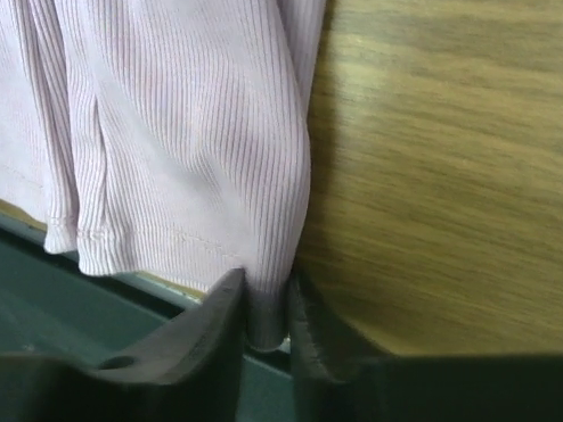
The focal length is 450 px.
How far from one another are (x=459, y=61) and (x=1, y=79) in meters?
0.153

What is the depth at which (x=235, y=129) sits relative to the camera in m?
0.119

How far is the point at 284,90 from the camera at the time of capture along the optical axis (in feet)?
0.364

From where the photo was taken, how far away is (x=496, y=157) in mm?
105

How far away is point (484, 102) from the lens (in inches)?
3.95

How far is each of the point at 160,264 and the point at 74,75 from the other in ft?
0.223

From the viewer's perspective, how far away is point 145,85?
127 mm

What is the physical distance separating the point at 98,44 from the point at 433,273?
11.4 cm

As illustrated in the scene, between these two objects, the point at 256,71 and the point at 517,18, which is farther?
the point at 256,71

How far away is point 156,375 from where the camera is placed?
6.3 cm

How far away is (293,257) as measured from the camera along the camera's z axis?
0.136 m

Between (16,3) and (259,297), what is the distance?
0.380ft

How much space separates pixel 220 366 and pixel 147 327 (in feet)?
0.400

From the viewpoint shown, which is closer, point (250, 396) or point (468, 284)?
point (468, 284)

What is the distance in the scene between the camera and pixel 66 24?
0.134m

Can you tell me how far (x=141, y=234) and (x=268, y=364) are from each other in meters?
0.073

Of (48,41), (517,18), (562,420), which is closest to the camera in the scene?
(562,420)

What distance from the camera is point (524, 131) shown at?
0.099 m

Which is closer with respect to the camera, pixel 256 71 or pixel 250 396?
pixel 256 71

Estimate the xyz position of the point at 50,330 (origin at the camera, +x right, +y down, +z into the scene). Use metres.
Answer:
(-0.134, 0.069, 0.258)

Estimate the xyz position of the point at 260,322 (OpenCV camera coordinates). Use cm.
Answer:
(-0.7, 3.5, 14.1)

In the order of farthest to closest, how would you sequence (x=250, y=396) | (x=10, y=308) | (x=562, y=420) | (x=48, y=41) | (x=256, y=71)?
(x=10, y=308) > (x=250, y=396) > (x=48, y=41) > (x=256, y=71) > (x=562, y=420)

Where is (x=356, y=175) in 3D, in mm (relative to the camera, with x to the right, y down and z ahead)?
(20, -10, 124)
